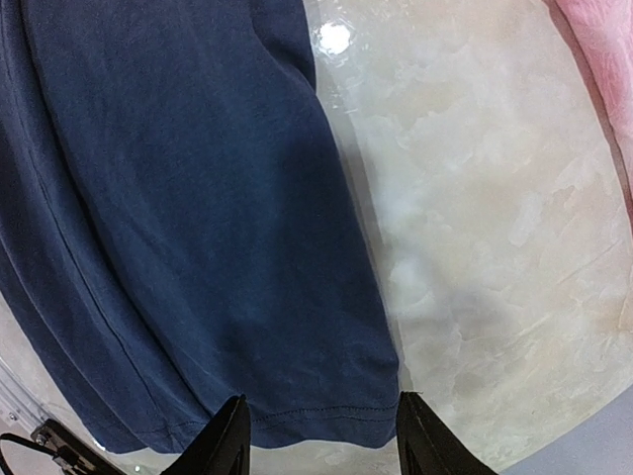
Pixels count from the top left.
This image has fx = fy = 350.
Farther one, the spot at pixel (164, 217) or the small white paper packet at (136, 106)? I can't find the small white paper packet in this picture.
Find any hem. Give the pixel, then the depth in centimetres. (328, 419), 18 centimetres
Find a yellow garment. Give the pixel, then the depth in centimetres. I don't see a yellow garment.
